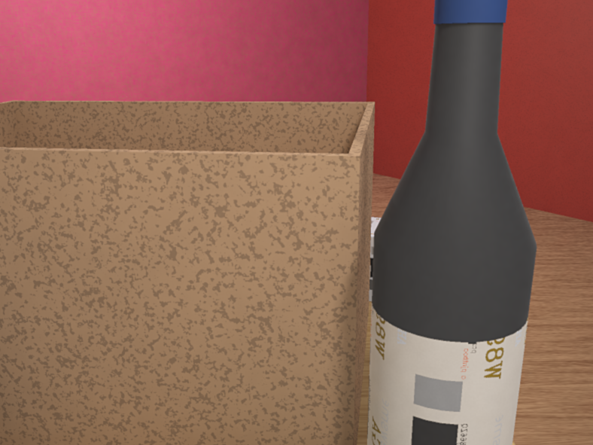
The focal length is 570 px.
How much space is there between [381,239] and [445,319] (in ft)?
0.15

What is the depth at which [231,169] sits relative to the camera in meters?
0.31

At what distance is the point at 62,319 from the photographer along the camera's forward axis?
35.7 cm

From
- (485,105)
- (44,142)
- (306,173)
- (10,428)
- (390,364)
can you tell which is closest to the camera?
(485,105)

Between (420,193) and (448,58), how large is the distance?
0.193 feet

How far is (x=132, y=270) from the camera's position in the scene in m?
0.34

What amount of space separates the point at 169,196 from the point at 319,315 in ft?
0.36

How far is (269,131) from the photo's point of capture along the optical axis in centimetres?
55.7

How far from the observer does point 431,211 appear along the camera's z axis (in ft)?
0.81

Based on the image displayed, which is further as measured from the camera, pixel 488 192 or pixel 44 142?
pixel 44 142

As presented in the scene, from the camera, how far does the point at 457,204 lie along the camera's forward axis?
24.2 cm

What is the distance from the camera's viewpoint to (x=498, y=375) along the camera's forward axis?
0.26m

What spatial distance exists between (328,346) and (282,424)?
0.210 ft

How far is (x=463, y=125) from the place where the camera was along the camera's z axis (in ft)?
0.80

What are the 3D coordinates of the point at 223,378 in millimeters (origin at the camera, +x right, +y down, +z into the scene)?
(-46, 97, 351)

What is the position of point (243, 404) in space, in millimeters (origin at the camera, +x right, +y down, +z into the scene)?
(-33, 114, 355)

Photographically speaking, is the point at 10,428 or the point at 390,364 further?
the point at 10,428

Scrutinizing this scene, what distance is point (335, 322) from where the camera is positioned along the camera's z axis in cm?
32.7

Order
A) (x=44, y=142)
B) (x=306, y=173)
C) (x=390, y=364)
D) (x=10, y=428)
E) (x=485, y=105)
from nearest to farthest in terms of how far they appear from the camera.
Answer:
(x=485, y=105), (x=390, y=364), (x=306, y=173), (x=10, y=428), (x=44, y=142)

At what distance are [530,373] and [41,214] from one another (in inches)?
69.55

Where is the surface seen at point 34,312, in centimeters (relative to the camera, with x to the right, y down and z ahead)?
(-16.6, 5.7, 35.9)

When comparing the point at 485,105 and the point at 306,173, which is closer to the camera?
the point at 485,105

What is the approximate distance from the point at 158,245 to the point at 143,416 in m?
0.12
